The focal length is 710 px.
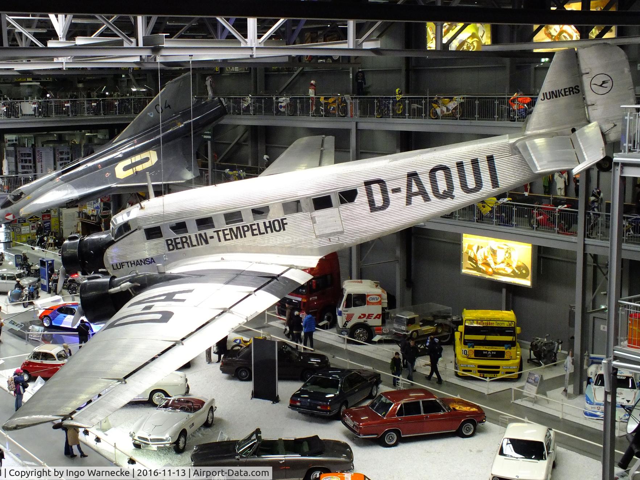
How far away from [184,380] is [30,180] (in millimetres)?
21376

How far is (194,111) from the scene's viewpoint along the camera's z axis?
28.8m

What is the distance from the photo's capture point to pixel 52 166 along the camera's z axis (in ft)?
148

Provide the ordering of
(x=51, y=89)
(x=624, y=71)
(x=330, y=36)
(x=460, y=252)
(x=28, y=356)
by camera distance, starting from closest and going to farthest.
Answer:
(x=624, y=71), (x=28, y=356), (x=460, y=252), (x=330, y=36), (x=51, y=89)

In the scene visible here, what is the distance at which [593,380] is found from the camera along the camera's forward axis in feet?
63.9

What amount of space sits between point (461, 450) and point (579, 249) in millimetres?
7580

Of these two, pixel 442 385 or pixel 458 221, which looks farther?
pixel 458 221

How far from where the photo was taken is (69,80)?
1910 inches

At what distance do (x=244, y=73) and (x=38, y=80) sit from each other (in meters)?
17.7

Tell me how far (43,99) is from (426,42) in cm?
2221

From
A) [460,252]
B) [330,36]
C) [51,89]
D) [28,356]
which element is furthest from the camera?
[51,89]

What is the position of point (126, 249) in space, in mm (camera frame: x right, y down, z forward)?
(-4947, 254, 18046)

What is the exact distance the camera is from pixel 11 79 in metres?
47.1

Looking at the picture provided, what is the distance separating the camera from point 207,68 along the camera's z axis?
39.7 metres

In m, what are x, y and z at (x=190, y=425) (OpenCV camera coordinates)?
(-3.16, 4.52, 17.22)

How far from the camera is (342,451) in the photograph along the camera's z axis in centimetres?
1518

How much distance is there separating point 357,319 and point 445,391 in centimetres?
586

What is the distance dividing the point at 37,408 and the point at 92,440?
7489mm

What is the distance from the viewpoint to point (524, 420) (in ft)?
56.0

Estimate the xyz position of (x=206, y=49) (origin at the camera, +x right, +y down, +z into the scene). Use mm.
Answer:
(-2863, -4793, 17770)

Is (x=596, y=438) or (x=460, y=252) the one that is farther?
(x=460, y=252)

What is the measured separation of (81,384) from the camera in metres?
11.3

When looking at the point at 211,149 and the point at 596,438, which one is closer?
the point at 596,438
